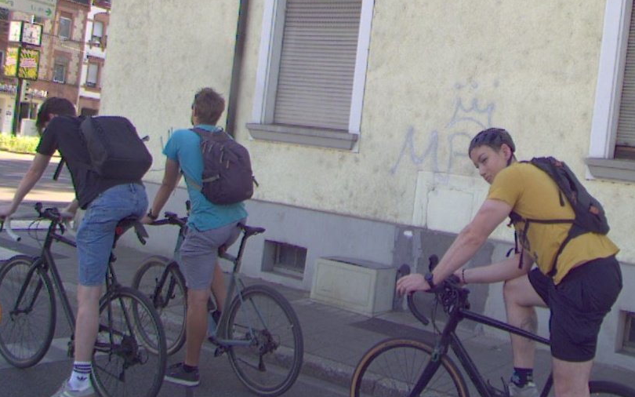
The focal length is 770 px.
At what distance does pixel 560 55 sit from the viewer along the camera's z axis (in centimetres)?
678

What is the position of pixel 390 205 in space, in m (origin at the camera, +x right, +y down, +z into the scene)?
(0.77, 0.07, 7.88)

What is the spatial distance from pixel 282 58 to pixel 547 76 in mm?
3309

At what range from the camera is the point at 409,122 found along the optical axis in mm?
7774

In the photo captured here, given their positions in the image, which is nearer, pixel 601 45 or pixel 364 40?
pixel 601 45

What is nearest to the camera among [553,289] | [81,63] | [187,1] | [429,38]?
[553,289]

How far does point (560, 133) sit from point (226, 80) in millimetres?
4203

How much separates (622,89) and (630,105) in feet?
0.51

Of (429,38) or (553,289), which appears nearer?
(553,289)

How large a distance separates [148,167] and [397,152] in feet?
12.4

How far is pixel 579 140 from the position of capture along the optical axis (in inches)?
263

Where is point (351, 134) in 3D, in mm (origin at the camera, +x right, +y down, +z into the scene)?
(380, -645, 8125)

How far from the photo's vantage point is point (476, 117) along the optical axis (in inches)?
288

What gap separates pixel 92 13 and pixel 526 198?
2760 inches

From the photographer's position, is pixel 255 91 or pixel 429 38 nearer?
pixel 429 38

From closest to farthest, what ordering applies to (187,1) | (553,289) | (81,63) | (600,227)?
1. (600,227)
2. (553,289)
3. (187,1)
4. (81,63)

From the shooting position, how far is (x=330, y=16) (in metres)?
8.61

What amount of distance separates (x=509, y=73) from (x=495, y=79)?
0.48 ft

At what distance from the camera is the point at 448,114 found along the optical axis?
24.6 feet

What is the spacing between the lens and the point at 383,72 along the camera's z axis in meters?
7.97

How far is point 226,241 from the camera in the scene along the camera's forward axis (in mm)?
5125

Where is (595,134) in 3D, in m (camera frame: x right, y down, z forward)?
(2.46, -0.54, 6.59)

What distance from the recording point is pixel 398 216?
782 centimetres
